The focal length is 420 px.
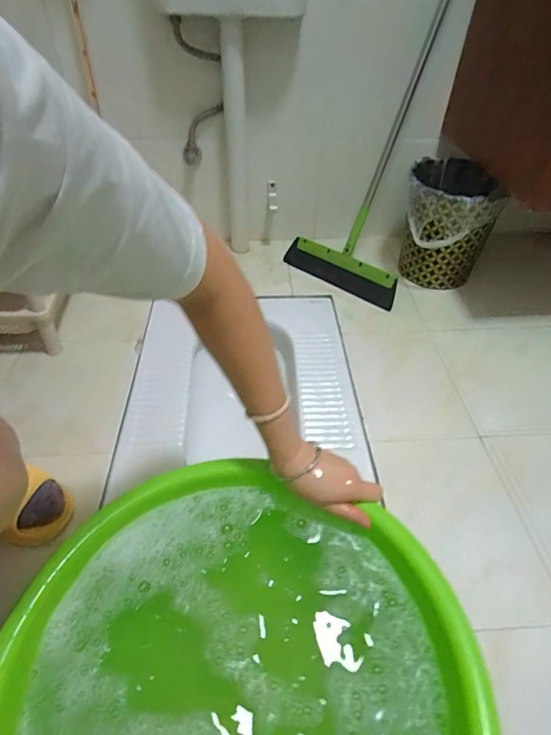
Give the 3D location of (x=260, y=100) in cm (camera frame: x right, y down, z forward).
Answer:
(-3.5, -63.8, 101.6)

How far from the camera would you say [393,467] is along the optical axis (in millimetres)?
718

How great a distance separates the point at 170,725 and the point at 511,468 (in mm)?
606

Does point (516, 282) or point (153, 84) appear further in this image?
point (516, 282)

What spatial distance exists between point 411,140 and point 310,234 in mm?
373

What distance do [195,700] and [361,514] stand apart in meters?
0.242

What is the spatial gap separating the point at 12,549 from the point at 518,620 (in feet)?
2.234

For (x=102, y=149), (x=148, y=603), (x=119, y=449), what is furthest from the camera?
(x=119, y=449)

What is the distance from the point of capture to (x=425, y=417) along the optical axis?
79.4 cm

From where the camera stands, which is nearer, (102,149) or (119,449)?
(102,149)

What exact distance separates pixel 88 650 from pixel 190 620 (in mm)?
100

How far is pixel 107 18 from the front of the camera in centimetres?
85.4

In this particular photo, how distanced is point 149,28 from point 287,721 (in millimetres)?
1135

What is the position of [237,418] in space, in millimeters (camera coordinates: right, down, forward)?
(-96, 128, 1066)

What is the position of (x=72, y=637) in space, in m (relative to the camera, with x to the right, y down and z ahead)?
(-0.201, 0.268, 0.422)

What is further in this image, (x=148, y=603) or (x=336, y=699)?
(x=148, y=603)

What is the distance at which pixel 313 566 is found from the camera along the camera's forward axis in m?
0.482

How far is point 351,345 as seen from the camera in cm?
93.6

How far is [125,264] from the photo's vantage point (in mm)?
289

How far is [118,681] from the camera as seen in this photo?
0.402 meters

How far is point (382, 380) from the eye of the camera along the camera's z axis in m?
0.861

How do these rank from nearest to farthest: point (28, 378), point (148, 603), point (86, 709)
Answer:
1. point (86, 709)
2. point (148, 603)
3. point (28, 378)

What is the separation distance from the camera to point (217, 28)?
821mm
